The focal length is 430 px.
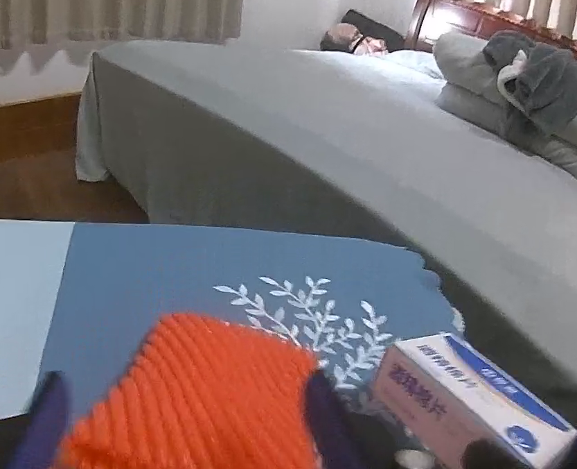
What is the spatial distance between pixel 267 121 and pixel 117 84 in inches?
26.62

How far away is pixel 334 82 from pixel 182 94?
0.55 meters

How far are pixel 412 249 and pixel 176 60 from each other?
924 millimetres

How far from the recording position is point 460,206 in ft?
2.24

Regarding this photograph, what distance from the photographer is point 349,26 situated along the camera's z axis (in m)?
2.62

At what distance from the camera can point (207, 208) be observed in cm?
99.3

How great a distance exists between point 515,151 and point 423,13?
164.5 cm

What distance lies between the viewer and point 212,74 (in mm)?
1091

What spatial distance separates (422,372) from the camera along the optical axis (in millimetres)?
187

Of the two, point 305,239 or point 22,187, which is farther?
point 22,187

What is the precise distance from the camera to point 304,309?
1.033 feet

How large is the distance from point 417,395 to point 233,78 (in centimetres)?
105.9

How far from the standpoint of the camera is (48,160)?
1.55 meters

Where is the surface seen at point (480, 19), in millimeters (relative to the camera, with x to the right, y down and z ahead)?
(1249, -1294, 2176)

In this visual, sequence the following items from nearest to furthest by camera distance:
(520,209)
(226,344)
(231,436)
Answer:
(231,436) → (226,344) → (520,209)

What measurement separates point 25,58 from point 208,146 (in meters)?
1.28

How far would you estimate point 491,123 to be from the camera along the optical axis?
4.634 ft

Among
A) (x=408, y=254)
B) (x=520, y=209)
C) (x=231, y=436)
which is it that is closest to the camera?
(x=231, y=436)

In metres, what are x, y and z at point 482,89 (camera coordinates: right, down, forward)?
(0.746, -0.530, 1.402)

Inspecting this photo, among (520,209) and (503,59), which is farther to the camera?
(503,59)

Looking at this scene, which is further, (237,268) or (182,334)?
(237,268)

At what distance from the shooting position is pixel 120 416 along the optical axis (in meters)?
0.16

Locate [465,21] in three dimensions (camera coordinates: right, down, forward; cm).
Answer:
(117.6, -130.4, 224.9)
